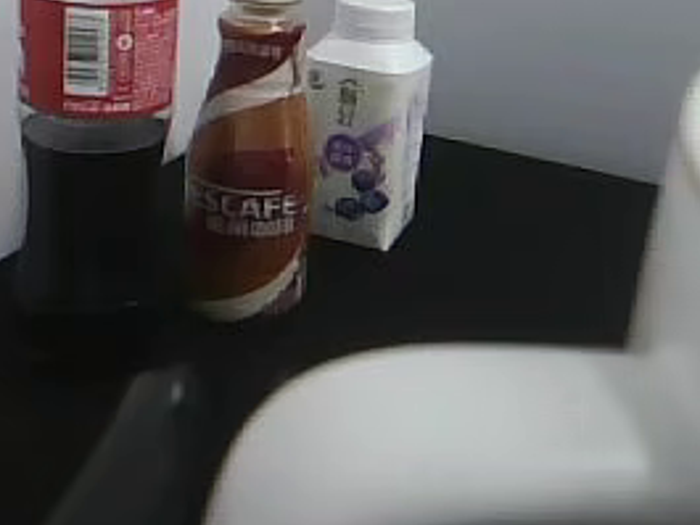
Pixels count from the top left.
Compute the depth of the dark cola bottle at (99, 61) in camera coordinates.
About 47.3 centimeters.
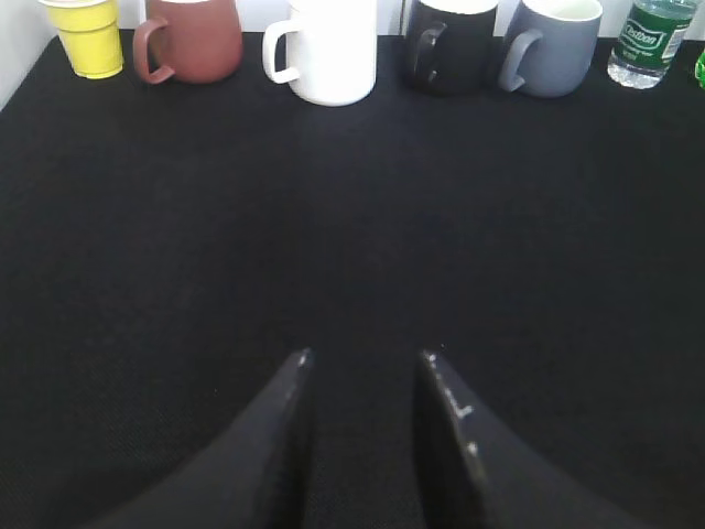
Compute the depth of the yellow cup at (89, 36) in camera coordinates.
About 51.1 centimeters.
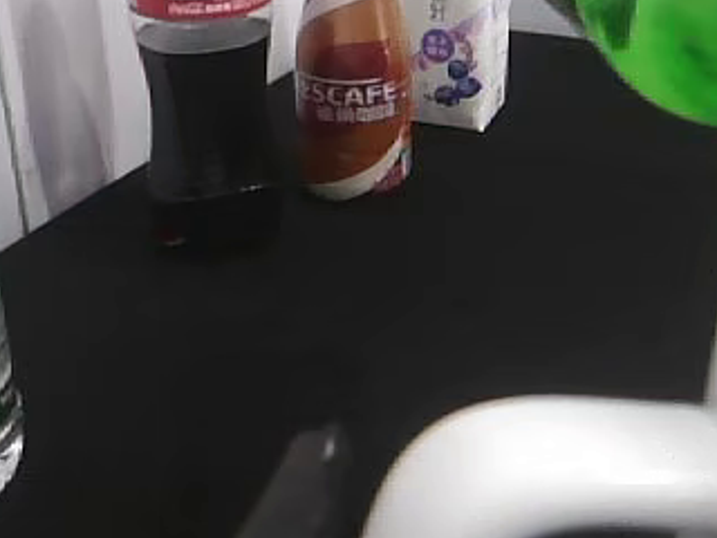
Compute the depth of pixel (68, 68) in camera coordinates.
About 53.0 centimeters.
